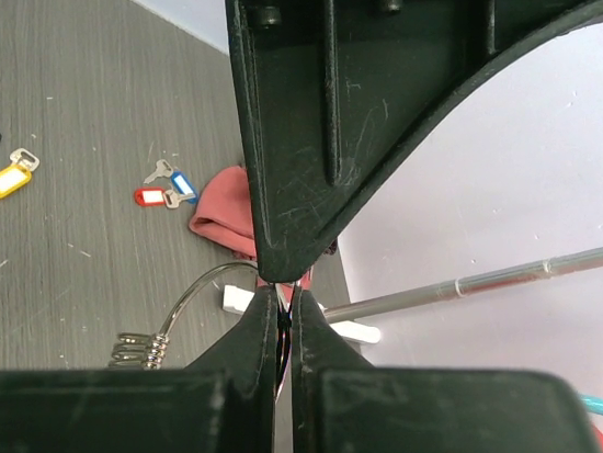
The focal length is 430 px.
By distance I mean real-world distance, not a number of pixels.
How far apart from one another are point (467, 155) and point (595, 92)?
19.4cm

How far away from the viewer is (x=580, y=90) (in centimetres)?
65.4

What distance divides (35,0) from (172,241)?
32.6 centimetres

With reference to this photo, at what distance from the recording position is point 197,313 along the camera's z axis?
0.53 meters

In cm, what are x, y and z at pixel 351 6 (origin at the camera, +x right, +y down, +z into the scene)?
(1.2, -5.2, 10.3)

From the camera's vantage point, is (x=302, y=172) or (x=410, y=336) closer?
(x=302, y=172)

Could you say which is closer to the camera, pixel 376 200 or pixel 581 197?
pixel 581 197

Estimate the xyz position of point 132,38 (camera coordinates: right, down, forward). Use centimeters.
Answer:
(-23.9, -26.4, 60.9)

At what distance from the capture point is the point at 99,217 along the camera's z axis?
0.47m

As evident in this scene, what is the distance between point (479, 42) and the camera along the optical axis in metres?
0.11

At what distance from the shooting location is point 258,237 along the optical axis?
5.00 inches

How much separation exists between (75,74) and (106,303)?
0.28 m

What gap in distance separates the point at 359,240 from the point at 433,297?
316 mm

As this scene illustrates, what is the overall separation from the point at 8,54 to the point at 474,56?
51.9cm

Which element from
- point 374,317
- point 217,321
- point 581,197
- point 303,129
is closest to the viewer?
point 303,129

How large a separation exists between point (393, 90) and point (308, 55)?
2.3cm

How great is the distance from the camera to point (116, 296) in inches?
17.93

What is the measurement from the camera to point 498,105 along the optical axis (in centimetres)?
72.4

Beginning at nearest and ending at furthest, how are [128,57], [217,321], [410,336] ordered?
[217,321] < [128,57] < [410,336]

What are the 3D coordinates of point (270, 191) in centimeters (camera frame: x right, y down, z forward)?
(-0.9, -1.0, 12.2)

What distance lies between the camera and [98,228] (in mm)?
467

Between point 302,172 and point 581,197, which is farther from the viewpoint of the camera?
point 581,197

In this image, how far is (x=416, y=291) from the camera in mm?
567
